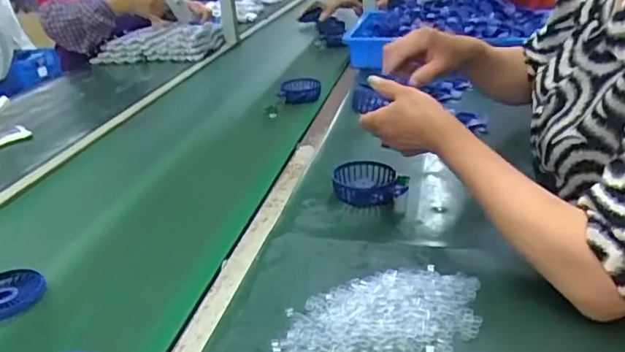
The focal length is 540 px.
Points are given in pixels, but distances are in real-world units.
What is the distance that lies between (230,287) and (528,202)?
1.041 ft

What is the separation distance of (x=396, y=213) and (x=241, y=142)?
1.830 feet

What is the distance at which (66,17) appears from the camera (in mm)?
1483

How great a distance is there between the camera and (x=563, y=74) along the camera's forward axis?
68.3 cm

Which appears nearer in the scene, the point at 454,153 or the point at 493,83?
the point at 454,153

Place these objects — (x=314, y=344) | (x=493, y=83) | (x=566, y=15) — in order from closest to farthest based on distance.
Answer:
1. (x=314, y=344)
2. (x=566, y=15)
3. (x=493, y=83)

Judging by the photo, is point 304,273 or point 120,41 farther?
point 120,41

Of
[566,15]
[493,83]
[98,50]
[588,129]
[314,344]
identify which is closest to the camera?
[314,344]

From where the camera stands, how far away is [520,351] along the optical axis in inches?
18.67

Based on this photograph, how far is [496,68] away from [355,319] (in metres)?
0.507

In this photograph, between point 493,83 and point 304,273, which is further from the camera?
point 493,83

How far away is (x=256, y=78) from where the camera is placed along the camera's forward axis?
1.602m

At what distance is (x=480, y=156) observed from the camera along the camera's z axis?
56.0cm

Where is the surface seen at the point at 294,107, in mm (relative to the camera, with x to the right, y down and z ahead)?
(-37, -143, 1125)

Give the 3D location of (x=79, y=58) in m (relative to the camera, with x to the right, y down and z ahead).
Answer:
(-0.689, -0.346, 1.588)

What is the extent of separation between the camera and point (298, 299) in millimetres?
548

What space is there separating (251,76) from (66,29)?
52.8cm

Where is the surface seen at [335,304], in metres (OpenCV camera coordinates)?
(0.023, 0.126, 0.529)

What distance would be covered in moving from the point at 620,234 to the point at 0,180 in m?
1.055

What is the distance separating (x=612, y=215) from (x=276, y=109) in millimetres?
738

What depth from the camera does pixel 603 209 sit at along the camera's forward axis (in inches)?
18.53

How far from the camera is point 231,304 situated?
557 mm

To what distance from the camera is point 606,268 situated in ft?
1.522
